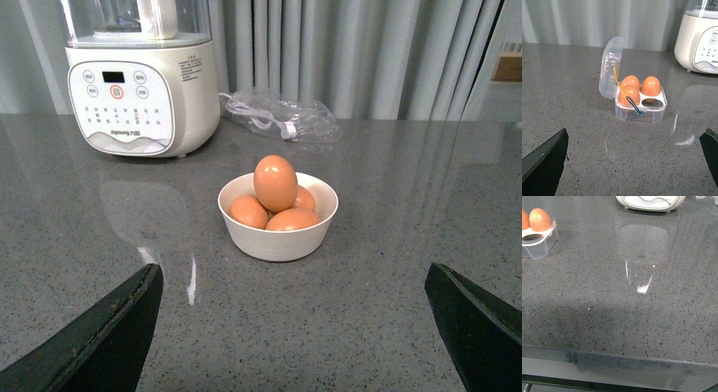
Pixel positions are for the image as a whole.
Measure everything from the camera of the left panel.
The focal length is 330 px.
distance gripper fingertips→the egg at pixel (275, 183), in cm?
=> 20.4 cm.
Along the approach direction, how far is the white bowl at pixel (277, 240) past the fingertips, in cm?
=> 15.2 cm.
